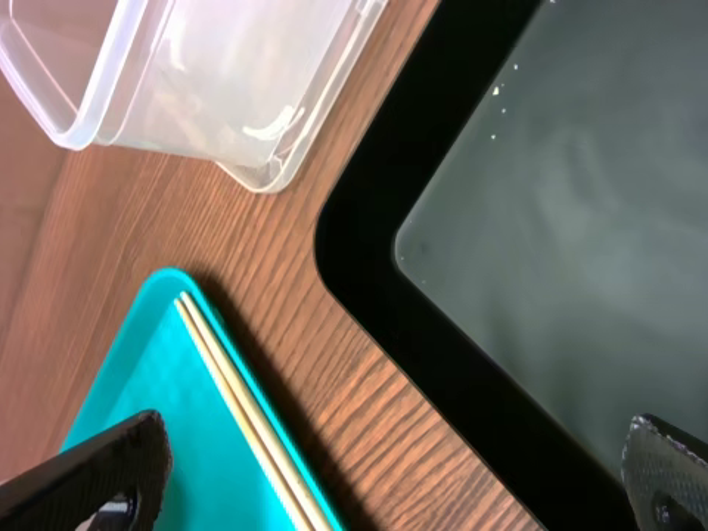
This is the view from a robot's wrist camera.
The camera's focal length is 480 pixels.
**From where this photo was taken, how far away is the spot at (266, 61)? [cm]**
The depth is 21.9 centimetres.

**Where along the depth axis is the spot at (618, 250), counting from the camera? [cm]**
I'd say 15.8 centimetres.

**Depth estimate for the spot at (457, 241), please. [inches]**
About 7.8 inches.

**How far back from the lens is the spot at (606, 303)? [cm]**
16.0 centimetres or so.

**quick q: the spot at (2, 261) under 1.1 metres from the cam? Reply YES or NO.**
YES

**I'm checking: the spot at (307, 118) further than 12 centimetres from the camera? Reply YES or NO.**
YES

